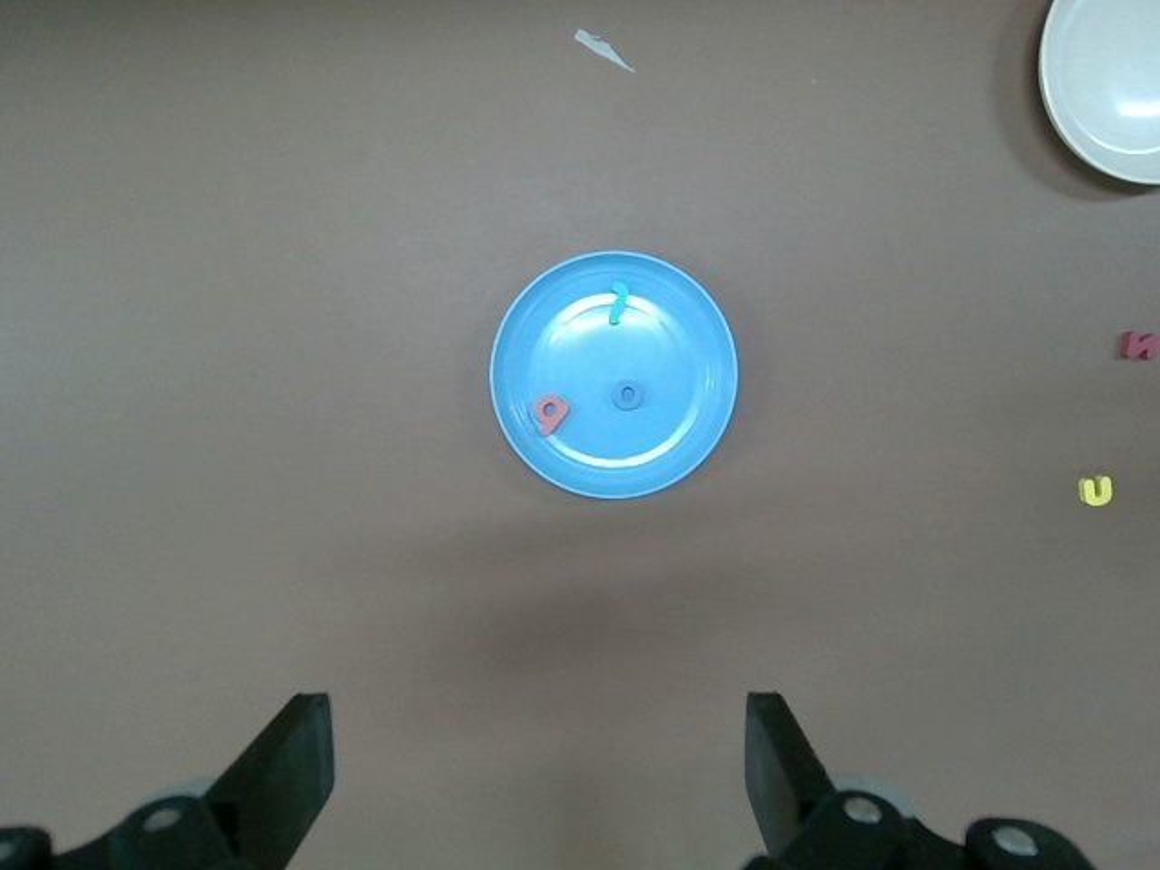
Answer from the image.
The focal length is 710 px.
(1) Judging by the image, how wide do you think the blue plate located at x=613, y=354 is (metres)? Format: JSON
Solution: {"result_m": 0.198}
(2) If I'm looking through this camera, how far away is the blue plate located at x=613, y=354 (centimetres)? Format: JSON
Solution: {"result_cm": 57.8}
